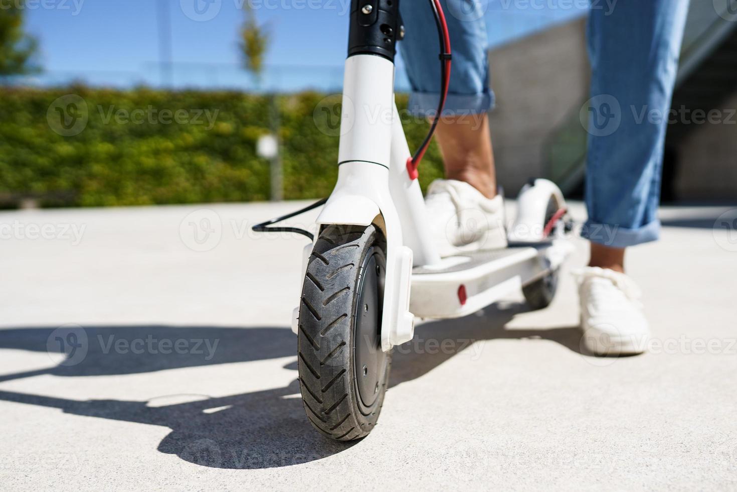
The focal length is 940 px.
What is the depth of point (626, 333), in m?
1.31
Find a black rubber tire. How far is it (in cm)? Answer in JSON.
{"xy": [340, 332], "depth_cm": 97.1}
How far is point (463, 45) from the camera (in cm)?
135.2
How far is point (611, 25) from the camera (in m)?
1.35
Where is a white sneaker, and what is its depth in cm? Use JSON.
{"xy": [611, 314], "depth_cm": 133.1}
